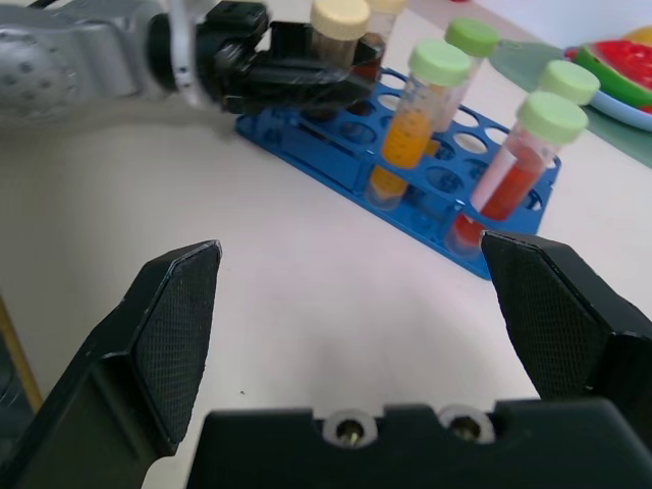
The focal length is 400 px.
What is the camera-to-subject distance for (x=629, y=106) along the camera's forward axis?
0.463 m

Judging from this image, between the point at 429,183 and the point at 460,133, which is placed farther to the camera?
the point at 460,133

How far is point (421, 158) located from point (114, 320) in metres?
0.251

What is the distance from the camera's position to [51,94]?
0.234 m

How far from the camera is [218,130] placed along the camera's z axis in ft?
1.073

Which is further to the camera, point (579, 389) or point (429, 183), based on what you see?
point (429, 183)

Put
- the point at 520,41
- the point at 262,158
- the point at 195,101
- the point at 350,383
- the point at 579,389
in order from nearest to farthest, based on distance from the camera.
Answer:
the point at 579,389, the point at 350,383, the point at 195,101, the point at 262,158, the point at 520,41

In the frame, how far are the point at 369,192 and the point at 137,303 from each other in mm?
243

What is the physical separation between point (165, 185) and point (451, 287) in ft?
0.677

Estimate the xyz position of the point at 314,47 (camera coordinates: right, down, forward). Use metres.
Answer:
(-0.004, -0.120, 0.247)

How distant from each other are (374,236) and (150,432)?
233mm

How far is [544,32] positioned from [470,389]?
0.665 meters

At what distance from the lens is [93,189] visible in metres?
0.260

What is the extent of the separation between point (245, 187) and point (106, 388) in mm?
240

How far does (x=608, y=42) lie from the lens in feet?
1.758

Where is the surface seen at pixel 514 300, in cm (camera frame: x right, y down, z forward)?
(4.3, 1.3, 9.0)

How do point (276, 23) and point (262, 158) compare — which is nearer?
point (276, 23)

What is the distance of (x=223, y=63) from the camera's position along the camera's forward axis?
0.237m

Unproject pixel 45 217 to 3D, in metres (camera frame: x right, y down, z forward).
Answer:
(-0.165, -0.015, 0.240)

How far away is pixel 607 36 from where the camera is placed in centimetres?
60.3

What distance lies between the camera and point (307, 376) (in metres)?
0.213

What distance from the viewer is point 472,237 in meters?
0.273

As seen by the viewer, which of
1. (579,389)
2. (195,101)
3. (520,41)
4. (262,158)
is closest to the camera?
(579,389)
